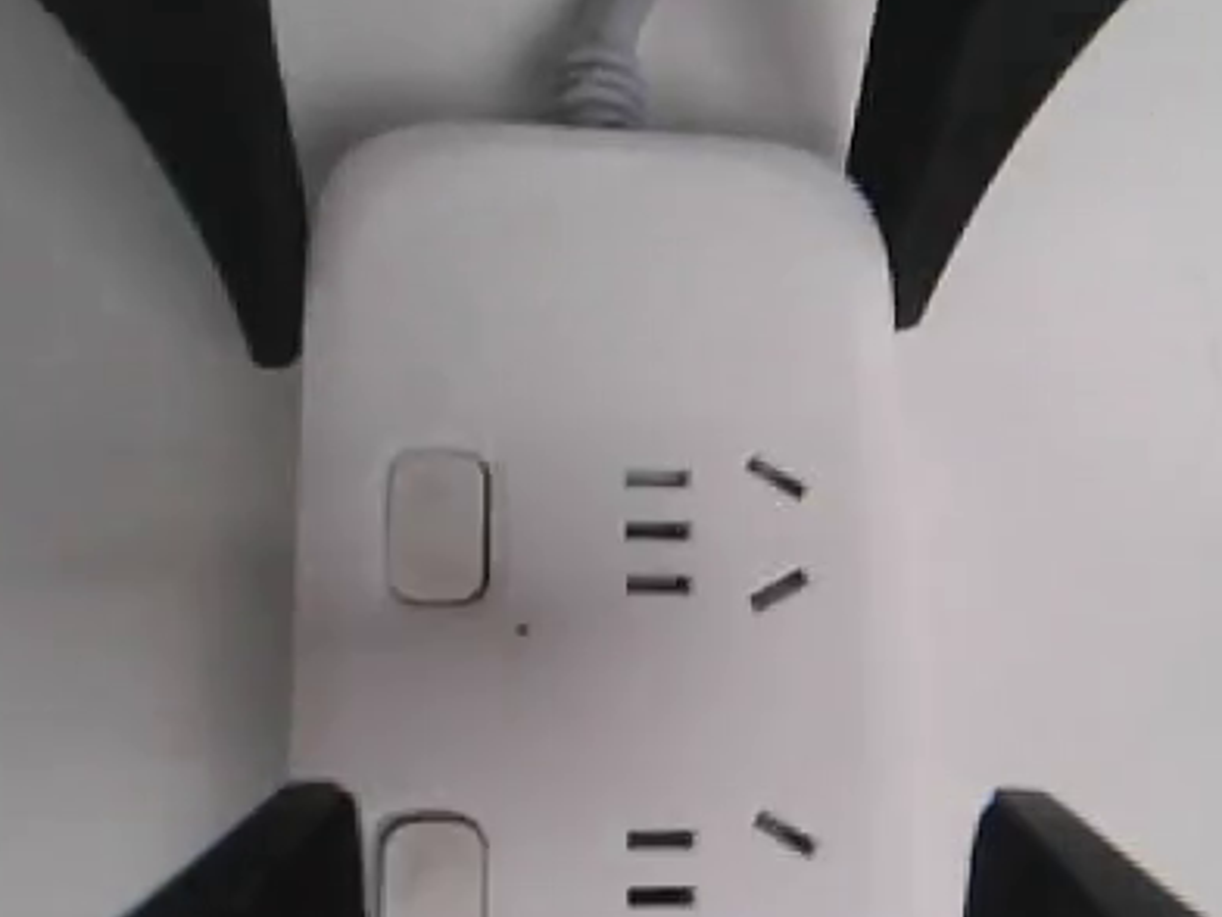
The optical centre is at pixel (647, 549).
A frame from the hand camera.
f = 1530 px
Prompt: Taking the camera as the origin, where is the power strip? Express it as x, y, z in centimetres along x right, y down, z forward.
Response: [-0.6, 1.7, 17.2]

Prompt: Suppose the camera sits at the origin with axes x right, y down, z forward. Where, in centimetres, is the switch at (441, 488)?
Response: [-2.3, -0.7, 17.4]

